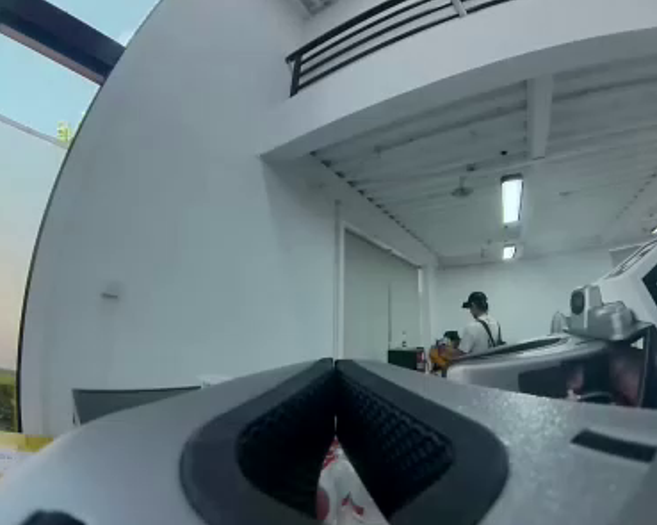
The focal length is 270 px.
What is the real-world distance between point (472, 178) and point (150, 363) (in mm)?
3029

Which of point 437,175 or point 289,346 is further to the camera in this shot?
point 437,175

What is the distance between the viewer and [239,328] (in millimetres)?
1648

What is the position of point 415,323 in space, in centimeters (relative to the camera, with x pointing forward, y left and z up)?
(494.2, -164.1, -116.4)

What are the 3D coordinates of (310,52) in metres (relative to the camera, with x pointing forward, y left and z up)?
(2.104, 0.169, 2.000)

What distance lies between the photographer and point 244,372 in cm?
164.9

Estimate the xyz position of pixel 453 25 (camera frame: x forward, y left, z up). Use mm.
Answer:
(1152, -757, 1389)

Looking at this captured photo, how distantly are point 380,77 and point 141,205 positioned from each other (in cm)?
154.5

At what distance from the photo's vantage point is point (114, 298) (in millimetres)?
1058

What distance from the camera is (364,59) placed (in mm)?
1492

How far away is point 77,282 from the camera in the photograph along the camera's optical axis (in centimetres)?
92.0

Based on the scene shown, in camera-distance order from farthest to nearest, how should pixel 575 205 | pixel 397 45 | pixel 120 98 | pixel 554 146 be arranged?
pixel 575 205 > pixel 554 146 > pixel 397 45 > pixel 120 98

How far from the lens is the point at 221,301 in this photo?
1.555m

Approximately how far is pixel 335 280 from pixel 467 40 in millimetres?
2167

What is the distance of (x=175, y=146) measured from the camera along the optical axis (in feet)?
4.311

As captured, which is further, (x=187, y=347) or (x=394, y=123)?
(x=394, y=123)

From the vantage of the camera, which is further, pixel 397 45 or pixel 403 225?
pixel 403 225

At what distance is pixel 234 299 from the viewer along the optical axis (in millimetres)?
1629

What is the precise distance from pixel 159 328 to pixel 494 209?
145.22 inches

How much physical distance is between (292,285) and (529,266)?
4622 mm

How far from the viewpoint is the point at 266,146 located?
6.071 feet

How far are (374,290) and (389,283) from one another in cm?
52.1

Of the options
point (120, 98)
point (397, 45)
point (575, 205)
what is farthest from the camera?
point (575, 205)
